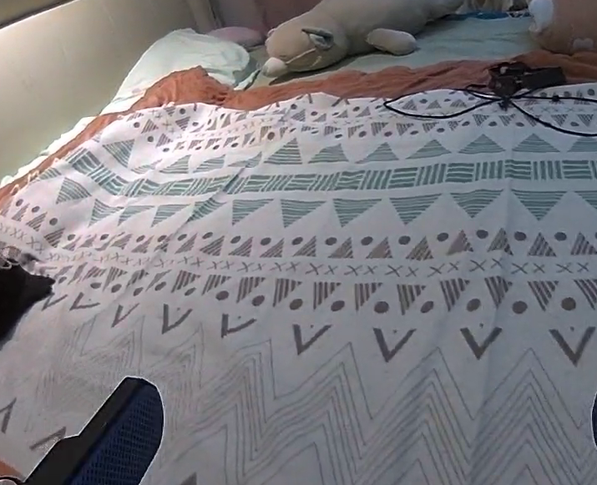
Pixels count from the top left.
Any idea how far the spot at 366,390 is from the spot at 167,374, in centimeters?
Around 18.5 cm.
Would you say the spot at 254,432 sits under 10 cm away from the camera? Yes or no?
No
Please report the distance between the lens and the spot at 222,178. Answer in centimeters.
The spot at 222,178 sits about 81.3 cm away.
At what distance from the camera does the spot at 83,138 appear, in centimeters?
Its depth is about 100.6 cm.
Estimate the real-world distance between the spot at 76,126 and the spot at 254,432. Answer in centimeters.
Roughly 108.4 cm.
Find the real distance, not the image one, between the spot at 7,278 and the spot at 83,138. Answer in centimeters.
About 45.3 cm.
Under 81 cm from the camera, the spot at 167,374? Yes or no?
Yes
